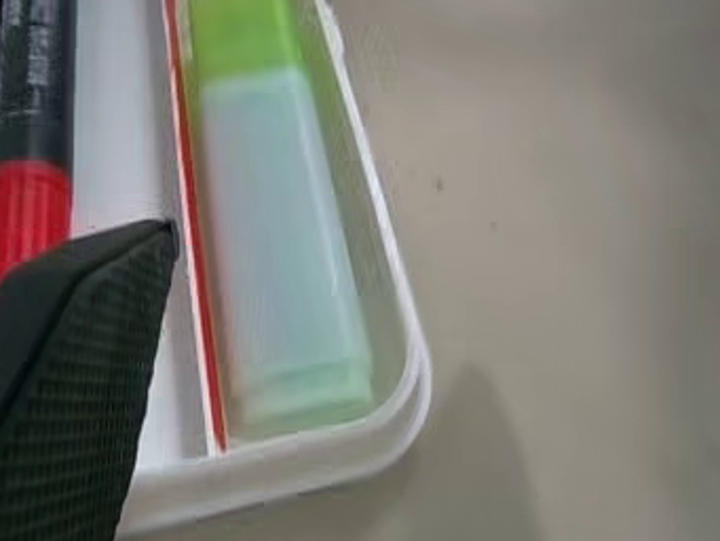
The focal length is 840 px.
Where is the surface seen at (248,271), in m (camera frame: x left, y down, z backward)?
(0.022, 0.000, -0.164)

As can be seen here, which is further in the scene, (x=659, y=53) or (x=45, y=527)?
(x=659, y=53)

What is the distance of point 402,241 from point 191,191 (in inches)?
1.77

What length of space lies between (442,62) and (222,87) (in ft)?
0.180

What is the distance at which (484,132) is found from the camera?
7.48 inches

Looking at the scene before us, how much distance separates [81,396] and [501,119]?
0.451 feet

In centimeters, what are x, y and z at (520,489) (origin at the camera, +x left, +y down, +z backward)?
(-2.8, 3.8, -14.6)

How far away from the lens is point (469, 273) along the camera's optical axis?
170 millimetres

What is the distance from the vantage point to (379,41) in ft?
0.685

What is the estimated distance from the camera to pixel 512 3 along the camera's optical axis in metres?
0.213

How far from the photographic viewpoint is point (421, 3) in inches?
8.47

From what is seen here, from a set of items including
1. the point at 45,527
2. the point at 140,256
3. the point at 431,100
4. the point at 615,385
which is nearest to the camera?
the point at 45,527

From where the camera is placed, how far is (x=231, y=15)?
0.197m

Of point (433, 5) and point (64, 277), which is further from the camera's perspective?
point (433, 5)

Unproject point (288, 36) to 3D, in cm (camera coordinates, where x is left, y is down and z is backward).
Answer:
(1.7, -5.5, -19.3)

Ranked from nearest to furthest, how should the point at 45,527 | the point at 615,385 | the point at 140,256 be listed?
1. the point at 45,527
2. the point at 140,256
3. the point at 615,385

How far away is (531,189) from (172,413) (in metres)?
0.087

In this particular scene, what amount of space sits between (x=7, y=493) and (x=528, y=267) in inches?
4.85

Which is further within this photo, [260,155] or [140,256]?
[260,155]

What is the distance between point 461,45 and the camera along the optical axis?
0.205 meters

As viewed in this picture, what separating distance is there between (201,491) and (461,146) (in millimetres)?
94

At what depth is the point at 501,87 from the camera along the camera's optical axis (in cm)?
19.7

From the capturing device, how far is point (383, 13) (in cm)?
21.4
